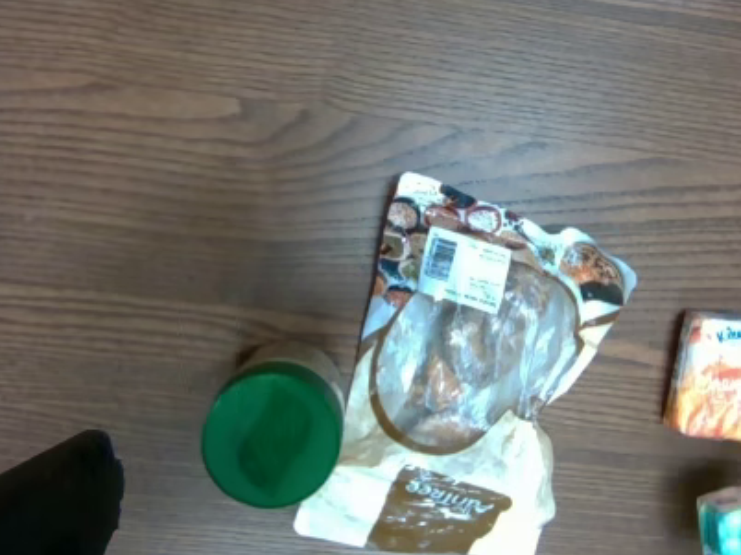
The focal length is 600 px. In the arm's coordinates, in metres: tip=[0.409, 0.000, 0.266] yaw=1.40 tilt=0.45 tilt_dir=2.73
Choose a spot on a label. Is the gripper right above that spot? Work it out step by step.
Label: at (463, 262)
Where the gripper would land: (361, 302)
Error right in the image ≈ 0.056 m
Error up in the image ≈ 0.026 m
Image right, in the arm's axes = (cos(yaw), sin(yaw)) = (cos(1.40), sin(1.40)) = (0.170, 0.985)
Image up, in the arm's axes = (-sin(yaw), cos(yaw)) = (-0.985, 0.170)
Move = error right * image right + error up * image up = 0.056 * (0.170, 0.985) + 0.026 * (-0.985, 0.170) = (-0.016, 0.060) m
Goal = tip + move = (0.409, 0.000) + (-0.016, 0.060) = (0.393, 0.060) m
Length of the move = sqrt((-0.016)^2 + 0.060^2) = 0.062 m
Lined up (within 0.02 m)? 0.062 >= 0.02, so no
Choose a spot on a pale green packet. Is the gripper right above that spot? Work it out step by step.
Pale green packet: at (730, 552)
Where the gripper would land: (361, 302)
Error right in the image ≈ 0.214 m
Error up in the image ≈ -0.141 m
Image right, in the arm's axes = (cos(yaw), sin(yaw)) = (cos(1.40), sin(1.40)) = (0.170, 0.985)
Image up, in the arm's axes = (-sin(yaw), cos(yaw)) = (-0.985, 0.170)
Move = error right * image right + error up * image up = 0.214 * (0.170, 0.985) + (-0.141) * (-0.985, 0.170) = (0.175, 0.187) m
Goal = tip + move = (0.409, 0.000) + (0.175, 0.187) = (0.584, 0.187) m
Length of the move = sqrt(0.175^2 + 0.187^2) = 0.256 m
Lined up (within 0.02 m)? 0.256 >= 0.02, so no
